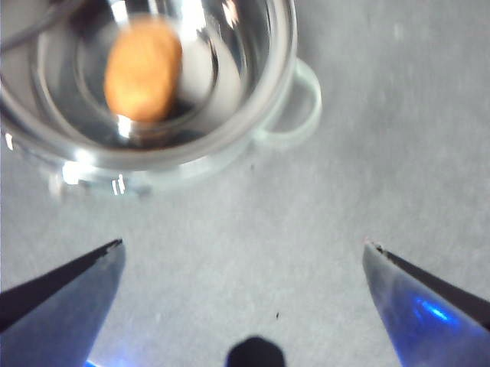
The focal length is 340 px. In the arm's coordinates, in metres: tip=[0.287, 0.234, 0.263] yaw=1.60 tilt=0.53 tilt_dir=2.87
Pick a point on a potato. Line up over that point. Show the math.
Potato: pixel (143, 70)
Going straight down, the gripper lands at: (209, 235)
Offset right in the image ≈ -0.066 m
Offset up in the image ≈ 0.140 m
Image right, in the arm's axes = (cos(yaw), sin(yaw)) = (cos(1.60), sin(1.60)) = (-0.029, 1.000)
Image up, in the arm's axes = (-sin(yaw), cos(yaw)) = (-1.000, -0.029)
Move = offset right * image right + offset up * image up = -0.066 * (-0.029, 1.000) + 0.140 * (-1.000, -0.029) = (-0.138, -0.070) m
Target = tip + move = (0.287, 0.234) + (-0.138, -0.070) = (0.149, 0.164) m
Distance to move = sqrt((-0.138)^2 + (-0.070)^2) = 0.155 m
Lined up before moving (within 0.02 m)? 0.155 >= 0.02, so no
